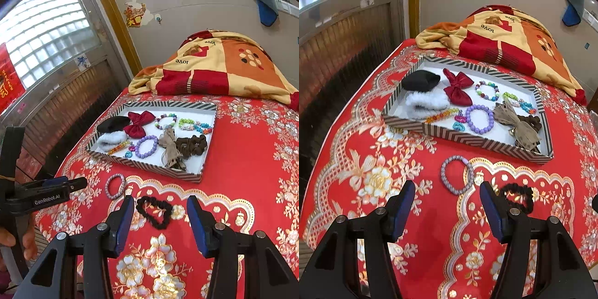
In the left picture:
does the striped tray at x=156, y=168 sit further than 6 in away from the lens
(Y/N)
Y
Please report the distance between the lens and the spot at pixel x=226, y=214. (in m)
Roughly 0.198 m from the viewpoint.
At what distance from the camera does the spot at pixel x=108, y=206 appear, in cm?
Its depth is about 28.2 cm.
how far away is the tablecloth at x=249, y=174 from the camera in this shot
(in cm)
Approximately 22.9 cm.
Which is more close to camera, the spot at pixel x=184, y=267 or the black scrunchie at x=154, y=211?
The spot at pixel x=184, y=267 is nearer.
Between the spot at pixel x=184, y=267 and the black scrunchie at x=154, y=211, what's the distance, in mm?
Around 120 mm, point to point.
